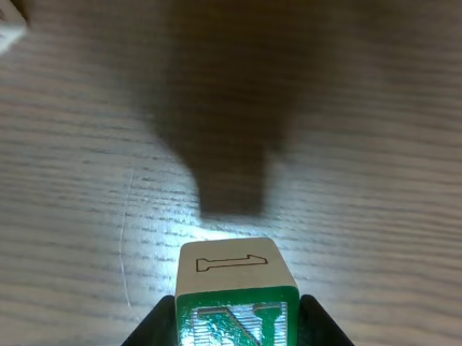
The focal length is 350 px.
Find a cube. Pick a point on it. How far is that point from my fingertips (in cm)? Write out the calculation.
Where the fingertips would meet: pixel (227, 316), depth ≈ 9.5 cm
Cube: pixel (236, 289), depth ≈ 8.0 cm
Ahead = object depth - fingertip depth = 8.0 - 9.5 = -1.5 cm
Right of the fingertips ≈ 0.2 cm
Down from the fingertips ≈ -1.2 cm
Straight-line distance = sqrt(ahead^2 + right^2 + down^2) = sqrt((-1.5)^2 + 0.2^2 + (-1.2)^2) = 1.9 cm
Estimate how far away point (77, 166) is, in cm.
12.7
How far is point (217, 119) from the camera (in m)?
0.122
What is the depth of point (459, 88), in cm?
11.9
